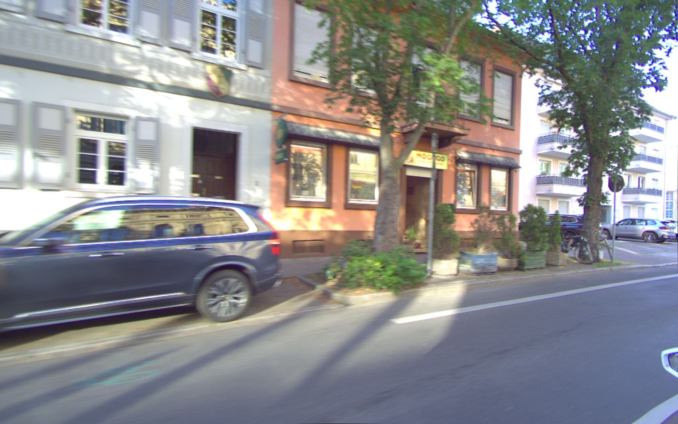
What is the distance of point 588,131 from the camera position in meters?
11.6

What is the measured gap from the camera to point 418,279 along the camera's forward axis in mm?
7541

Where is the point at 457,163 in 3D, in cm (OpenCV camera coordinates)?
(459, -194, 1377)

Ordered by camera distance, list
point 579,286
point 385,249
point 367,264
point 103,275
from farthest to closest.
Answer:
point 579,286, point 385,249, point 367,264, point 103,275

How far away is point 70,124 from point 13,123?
3.10 ft

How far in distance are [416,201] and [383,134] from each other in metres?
6.62

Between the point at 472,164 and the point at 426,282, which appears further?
the point at 472,164

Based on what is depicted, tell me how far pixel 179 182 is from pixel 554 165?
1011 inches

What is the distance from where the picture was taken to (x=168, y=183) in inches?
341

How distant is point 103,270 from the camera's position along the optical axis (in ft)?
13.8

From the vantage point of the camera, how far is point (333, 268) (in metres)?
7.61

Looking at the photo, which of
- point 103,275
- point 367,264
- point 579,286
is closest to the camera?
point 103,275

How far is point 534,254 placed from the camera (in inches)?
397

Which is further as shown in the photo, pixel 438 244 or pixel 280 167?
pixel 280 167

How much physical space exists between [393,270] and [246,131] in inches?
221

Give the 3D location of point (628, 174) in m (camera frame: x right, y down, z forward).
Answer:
(25.39, -3.43, 30.79)

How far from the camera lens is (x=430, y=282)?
7688mm

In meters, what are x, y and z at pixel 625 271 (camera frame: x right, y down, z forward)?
(8.83, 1.71, 10.82)

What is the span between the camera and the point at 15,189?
23.8 feet

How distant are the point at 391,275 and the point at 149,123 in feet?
21.6

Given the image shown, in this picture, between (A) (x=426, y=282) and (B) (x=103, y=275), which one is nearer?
(B) (x=103, y=275)

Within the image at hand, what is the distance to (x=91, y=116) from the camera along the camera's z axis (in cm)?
802

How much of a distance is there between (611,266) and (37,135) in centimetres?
1615
